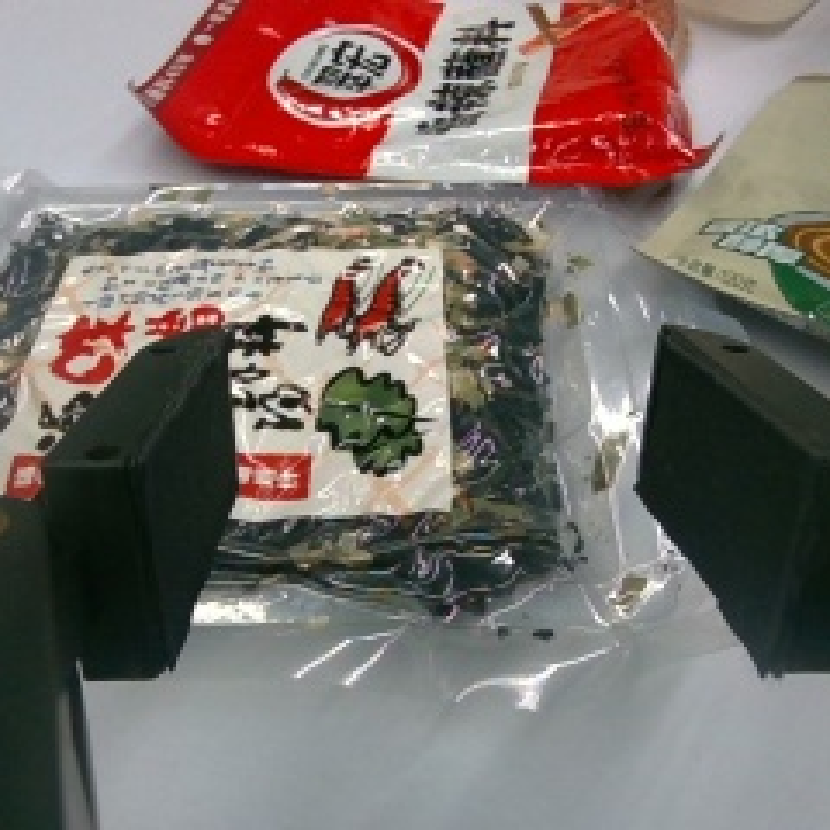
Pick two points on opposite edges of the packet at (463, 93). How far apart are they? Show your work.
Real size: about 20.3 cm
Opposite edges: (136, 93), (676, 93)
Apparent size = 676 - 136 = 540 px
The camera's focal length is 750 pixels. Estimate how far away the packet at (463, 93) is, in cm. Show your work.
Distance from the camera = focal length * real size / apparent size = 750 * 20.3 / 540 = 28.2 cm
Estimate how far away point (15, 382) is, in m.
0.208
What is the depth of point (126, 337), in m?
0.216
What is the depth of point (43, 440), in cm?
19.5
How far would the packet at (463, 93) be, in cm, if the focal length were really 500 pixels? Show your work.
Distance from the camera = focal length * real size / apparent size = 500 * 20.3 / 540 = 18.8 cm
